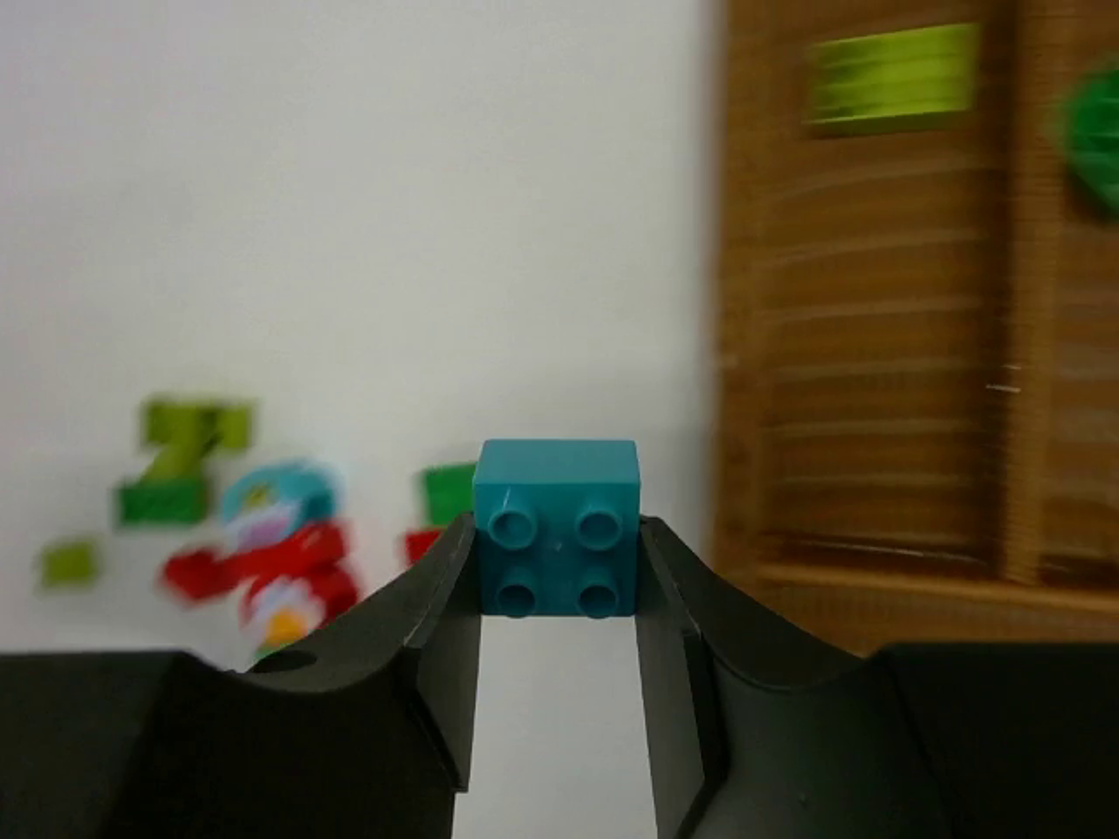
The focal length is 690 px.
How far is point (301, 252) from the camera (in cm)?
40.8
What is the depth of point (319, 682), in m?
0.06
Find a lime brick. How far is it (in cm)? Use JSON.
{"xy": [892, 74], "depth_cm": 26.2}
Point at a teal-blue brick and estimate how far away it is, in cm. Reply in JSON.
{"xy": [556, 525], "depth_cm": 13.0}
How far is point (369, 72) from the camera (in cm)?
38.5
